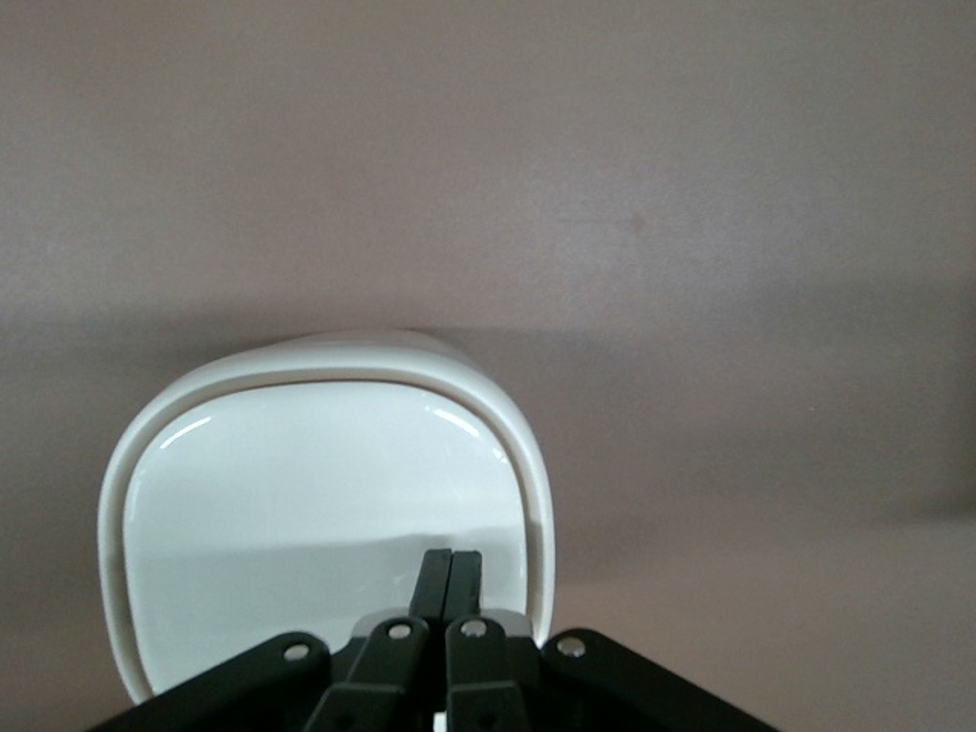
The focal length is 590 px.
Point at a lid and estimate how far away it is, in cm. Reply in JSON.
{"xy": [279, 491], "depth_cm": 16.4}
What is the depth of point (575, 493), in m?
0.320
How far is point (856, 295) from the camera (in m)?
0.319
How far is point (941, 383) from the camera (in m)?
0.332
